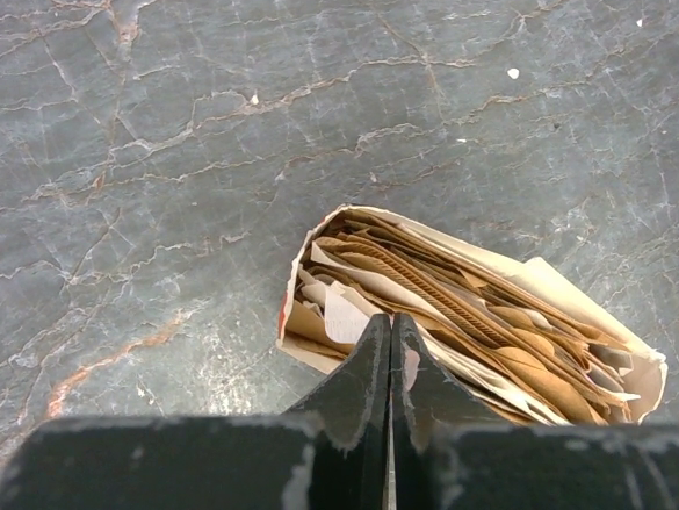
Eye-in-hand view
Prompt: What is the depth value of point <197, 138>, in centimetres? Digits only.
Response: 28.8

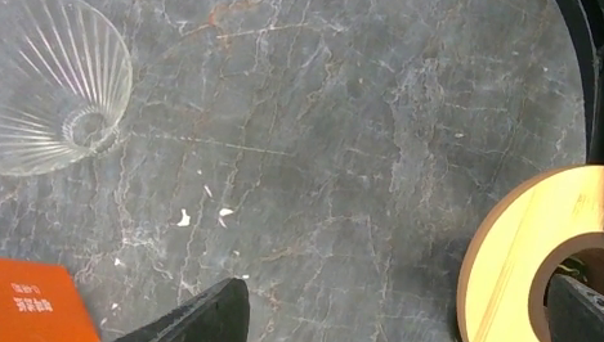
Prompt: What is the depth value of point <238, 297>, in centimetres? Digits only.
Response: 14.2

